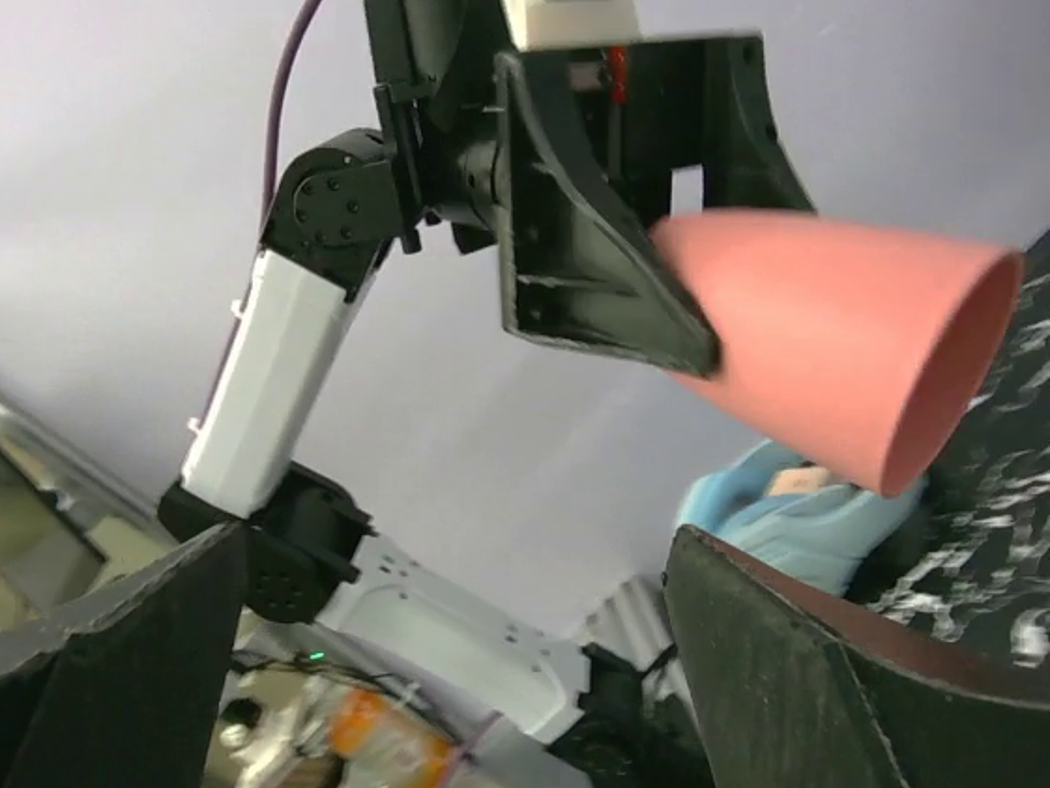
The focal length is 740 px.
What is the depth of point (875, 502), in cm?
56.1
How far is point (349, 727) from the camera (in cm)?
87.5
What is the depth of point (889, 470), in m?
0.211
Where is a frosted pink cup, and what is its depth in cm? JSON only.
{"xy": [860, 334], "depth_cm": 20.2}
